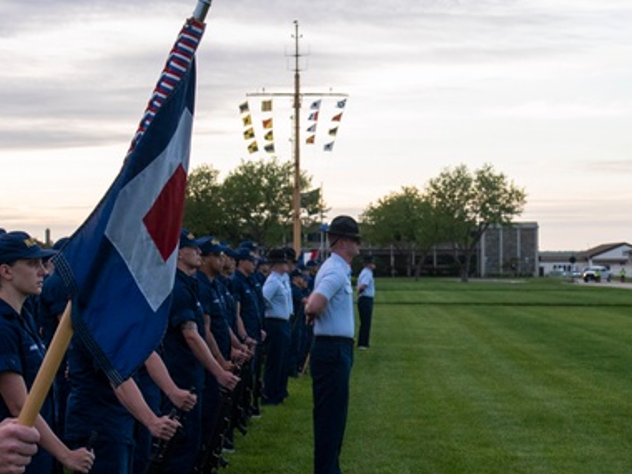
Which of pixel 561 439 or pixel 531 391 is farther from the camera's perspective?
pixel 531 391

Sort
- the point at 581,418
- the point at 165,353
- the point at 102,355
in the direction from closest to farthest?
the point at 102,355, the point at 165,353, the point at 581,418

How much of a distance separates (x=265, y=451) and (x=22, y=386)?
816 centimetres

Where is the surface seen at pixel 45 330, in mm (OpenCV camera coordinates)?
(-2121, 734, 10123)

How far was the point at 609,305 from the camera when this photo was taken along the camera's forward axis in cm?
5752

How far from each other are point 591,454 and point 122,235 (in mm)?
10231

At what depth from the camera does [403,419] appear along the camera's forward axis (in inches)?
658

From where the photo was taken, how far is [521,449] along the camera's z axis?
14120mm

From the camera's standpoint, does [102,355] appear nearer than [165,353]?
Yes

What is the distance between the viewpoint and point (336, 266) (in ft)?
37.2

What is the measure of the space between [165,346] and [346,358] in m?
1.66

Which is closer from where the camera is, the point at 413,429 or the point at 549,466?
the point at 549,466

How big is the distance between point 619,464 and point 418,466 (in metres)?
2.08

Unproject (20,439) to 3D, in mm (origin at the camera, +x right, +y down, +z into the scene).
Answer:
(-778, 537, 3407)

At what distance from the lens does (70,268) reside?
172 inches

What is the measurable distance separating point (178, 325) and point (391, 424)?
615cm

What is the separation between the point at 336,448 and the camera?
11788mm

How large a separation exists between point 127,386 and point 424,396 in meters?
12.2

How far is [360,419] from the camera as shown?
16678 millimetres

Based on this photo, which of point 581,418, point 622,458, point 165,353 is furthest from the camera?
point 581,418

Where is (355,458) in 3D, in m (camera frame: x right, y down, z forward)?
(0.42, 2.37, 13.57)

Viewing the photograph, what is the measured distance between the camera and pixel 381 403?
60.8ft

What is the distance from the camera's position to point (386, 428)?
15918 mm
